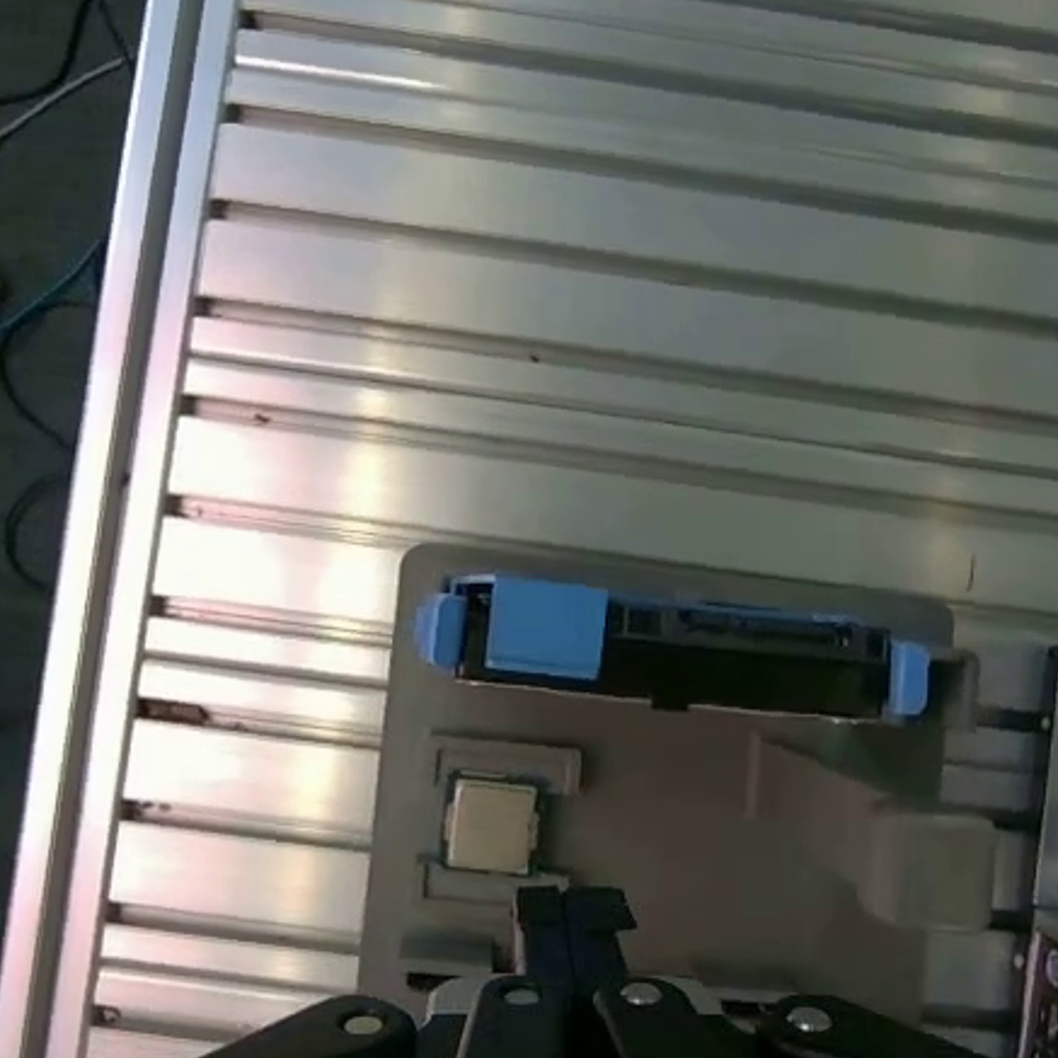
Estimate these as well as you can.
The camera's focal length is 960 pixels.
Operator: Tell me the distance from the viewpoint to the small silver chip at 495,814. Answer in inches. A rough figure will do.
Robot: ~14 in
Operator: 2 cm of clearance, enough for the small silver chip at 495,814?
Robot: no
